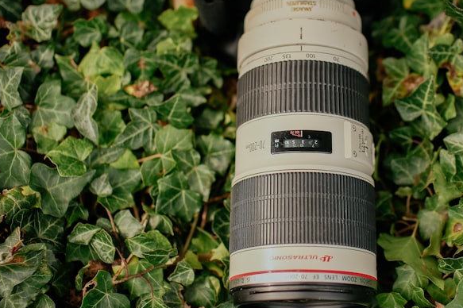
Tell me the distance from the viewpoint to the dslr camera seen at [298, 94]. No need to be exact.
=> 21 inches from the camera.
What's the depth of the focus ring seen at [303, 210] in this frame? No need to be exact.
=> Depth: 21 inches.
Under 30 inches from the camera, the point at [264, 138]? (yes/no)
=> yes
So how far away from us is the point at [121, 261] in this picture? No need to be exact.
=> Looks like 22 inches.
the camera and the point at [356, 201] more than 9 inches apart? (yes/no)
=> yes
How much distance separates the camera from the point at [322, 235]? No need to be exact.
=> Roughly 21 inches.
